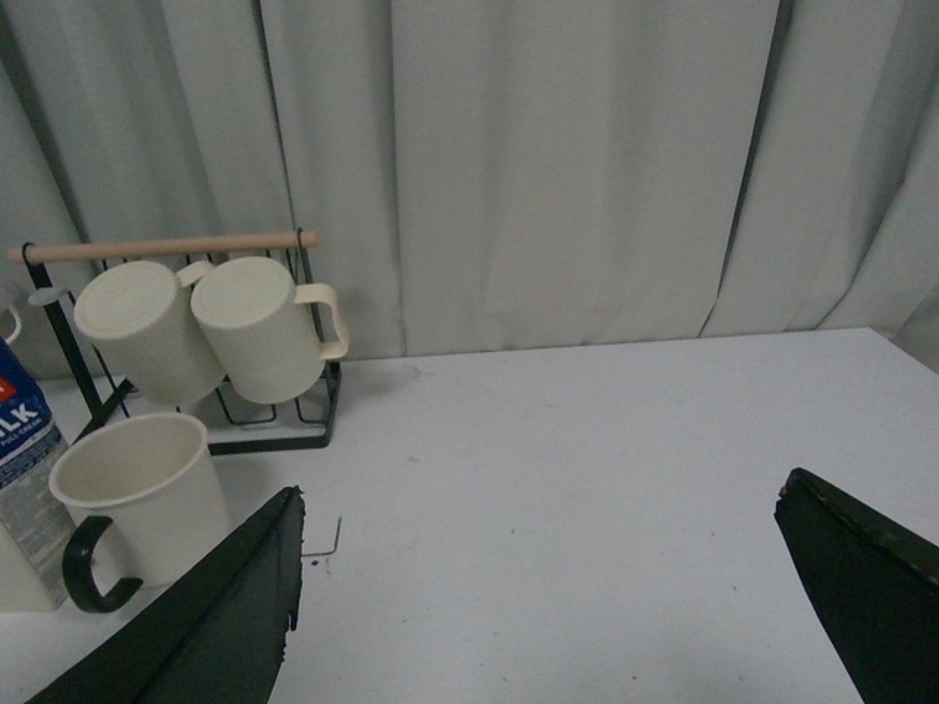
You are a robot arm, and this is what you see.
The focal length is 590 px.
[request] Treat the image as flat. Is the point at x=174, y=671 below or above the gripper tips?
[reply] below
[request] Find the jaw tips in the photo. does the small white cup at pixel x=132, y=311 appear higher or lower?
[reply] higher
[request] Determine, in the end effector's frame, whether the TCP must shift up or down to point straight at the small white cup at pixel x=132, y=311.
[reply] down
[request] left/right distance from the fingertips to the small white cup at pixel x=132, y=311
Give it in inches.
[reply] left 10.1 inches
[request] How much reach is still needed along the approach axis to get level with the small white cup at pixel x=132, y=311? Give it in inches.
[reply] 12.1 inches
